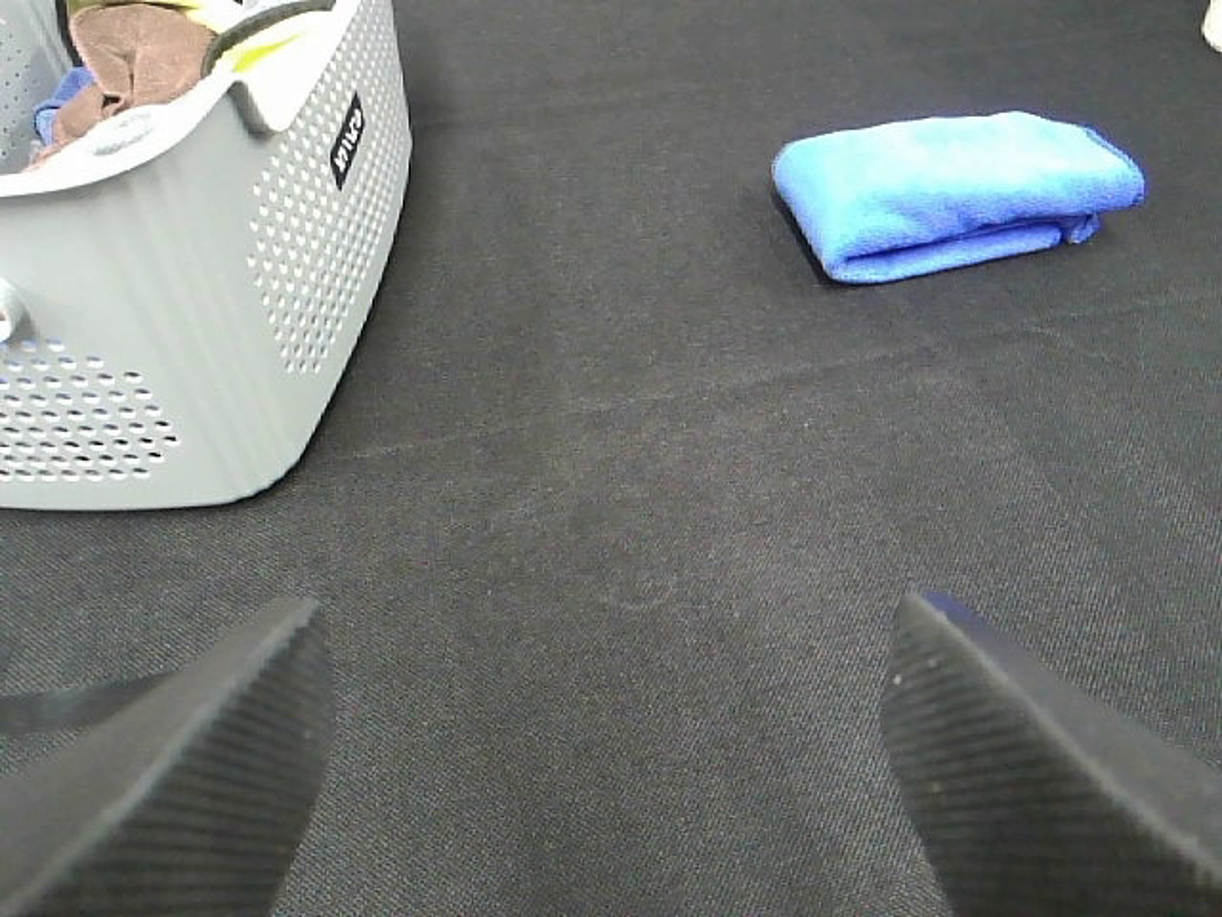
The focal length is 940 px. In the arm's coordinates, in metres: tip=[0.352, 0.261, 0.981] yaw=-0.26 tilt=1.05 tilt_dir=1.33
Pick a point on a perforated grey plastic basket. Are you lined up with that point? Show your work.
Perforated grey plastic basket: pixel (193, 258)
Where the gripper would land if lowered straight down: below the picture
Offset right in the picture ~ -0.151 m
Offset up in the picture ~ 0.211 m
Picture right, in the arm's axes = (cos(yaw), sin(yaw)) = (cos(-0.26), sin(-0.26)) = (0.966, -0.257)
Picture up, in the arm's axes = (-sin(yaw), cos(yaw)) = (0.257, 0.966)
Move = offset right * picture right + offset up * picture up = -0.151 * (0.966, -0.257) + 0.211 * (0.257, 0.966) = (-0.092, 0.243) m
Goal = tip + move = (0.352, 0.261) + (-0.092, 0.243) = (0.260, 0.504) m
Length of the move = sqrt((-0.092)**2 + 0.243**2) = 0.260 m
Lined up (within 0.02 m)? 0.260 >= 0.02, so no
